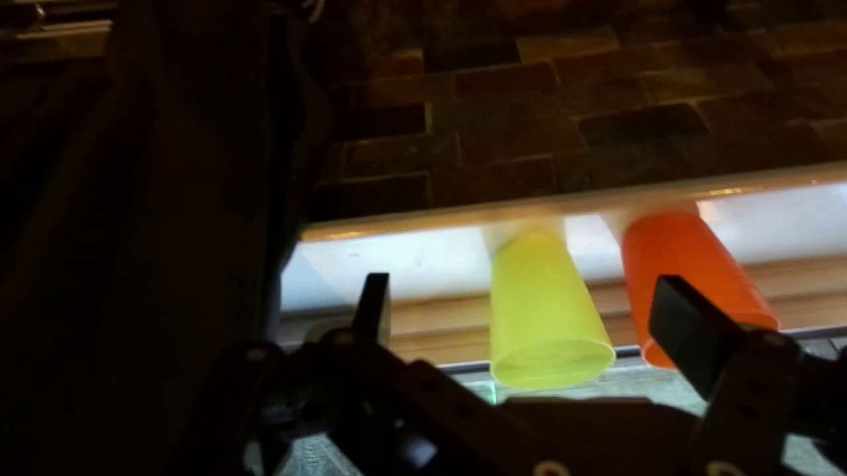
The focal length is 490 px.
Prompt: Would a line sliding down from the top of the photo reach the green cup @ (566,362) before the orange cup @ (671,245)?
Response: no

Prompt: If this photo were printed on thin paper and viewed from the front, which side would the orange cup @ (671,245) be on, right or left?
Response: right

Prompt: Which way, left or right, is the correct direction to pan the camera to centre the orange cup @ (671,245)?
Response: right

